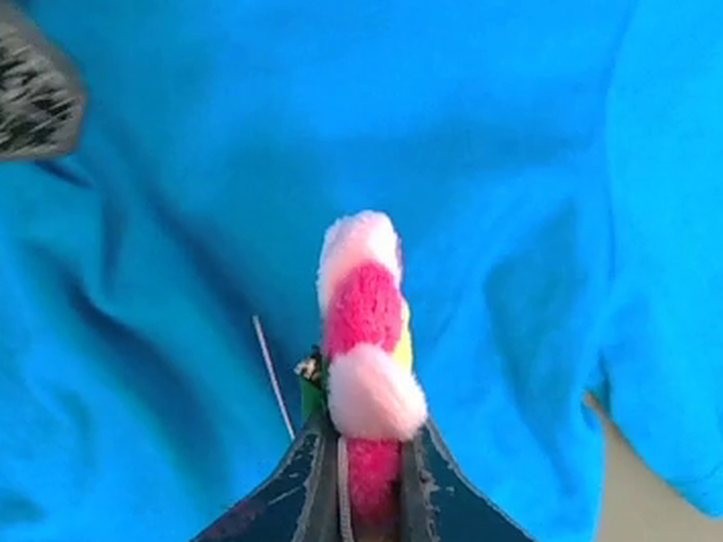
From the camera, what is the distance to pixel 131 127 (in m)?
0.163

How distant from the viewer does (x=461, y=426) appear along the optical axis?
204 mm

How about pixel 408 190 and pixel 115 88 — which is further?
pixel 408 190

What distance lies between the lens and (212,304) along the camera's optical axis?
0.175m

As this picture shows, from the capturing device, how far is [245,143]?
0.172 meters

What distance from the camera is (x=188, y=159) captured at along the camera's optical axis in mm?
169

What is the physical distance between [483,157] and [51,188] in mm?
96

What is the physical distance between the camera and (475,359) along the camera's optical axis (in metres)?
0.202

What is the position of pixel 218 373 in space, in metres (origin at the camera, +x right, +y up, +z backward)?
(-0.032, -0.023, -0.178)

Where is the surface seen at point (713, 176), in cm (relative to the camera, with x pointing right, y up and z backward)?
(9.8, 2.6, -21.9)

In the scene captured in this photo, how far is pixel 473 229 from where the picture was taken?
0.194 meters

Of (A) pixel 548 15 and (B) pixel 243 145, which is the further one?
(A) pixel 548 15

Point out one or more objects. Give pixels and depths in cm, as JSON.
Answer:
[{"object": "brooch", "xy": [365, 345], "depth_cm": 12.5}]

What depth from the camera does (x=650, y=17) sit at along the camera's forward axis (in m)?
0.203

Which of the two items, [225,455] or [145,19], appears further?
[225,455]

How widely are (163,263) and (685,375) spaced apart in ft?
0.467

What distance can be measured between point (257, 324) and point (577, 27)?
10.6 centimetres

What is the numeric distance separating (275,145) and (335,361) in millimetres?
64
